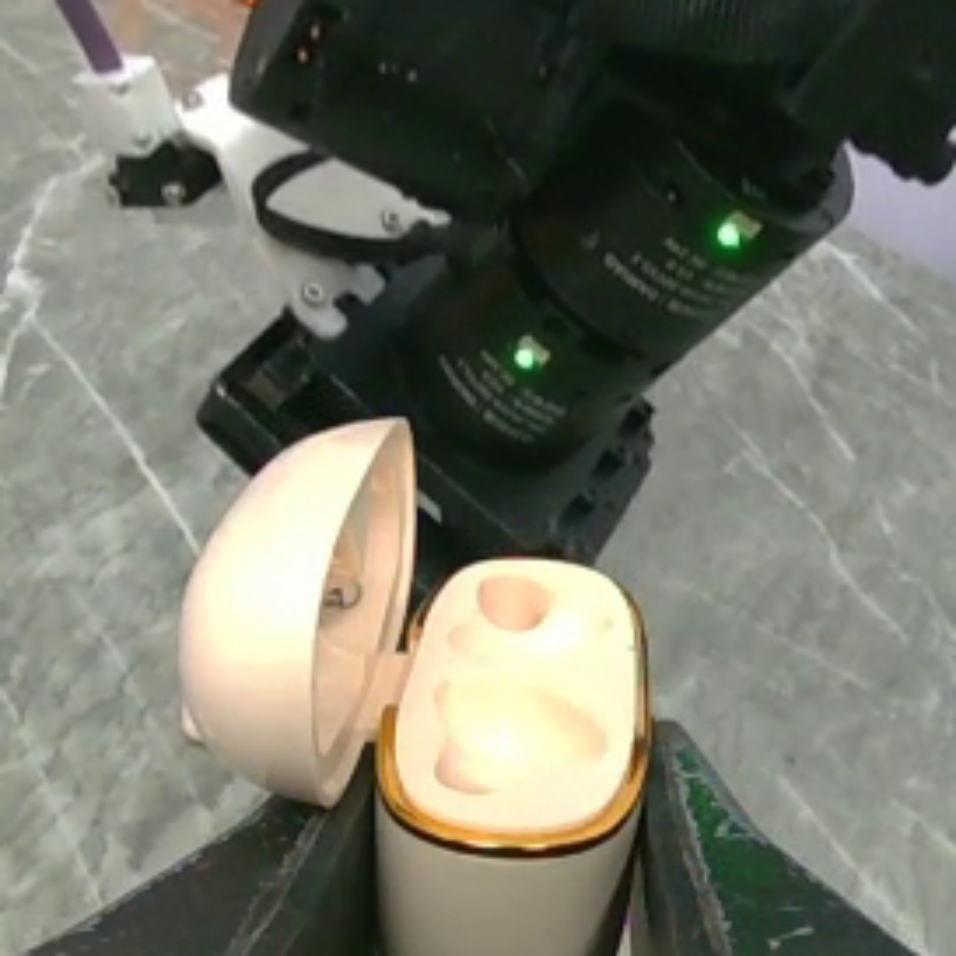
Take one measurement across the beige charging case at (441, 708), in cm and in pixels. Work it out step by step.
Actual size ≈ 4.9 cm
Edge pixels: (260, 475), (619, 937)
Apparent size = √((619 − 260)² + (937 − 475)²) = 585 px
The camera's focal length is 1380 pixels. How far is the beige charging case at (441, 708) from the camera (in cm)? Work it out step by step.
Distance = focal length × actual size ÷ apparent size = 1380 × 4.9 ÷ 585 = 11.6 cm
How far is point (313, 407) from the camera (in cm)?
32.6
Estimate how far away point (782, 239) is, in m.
0.273
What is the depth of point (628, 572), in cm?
49.4
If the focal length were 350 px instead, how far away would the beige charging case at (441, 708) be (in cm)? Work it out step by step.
Distance = focal length × actual size ÷ apparent size = 350 × 4.9 ÷ 585 = 2.9 cm
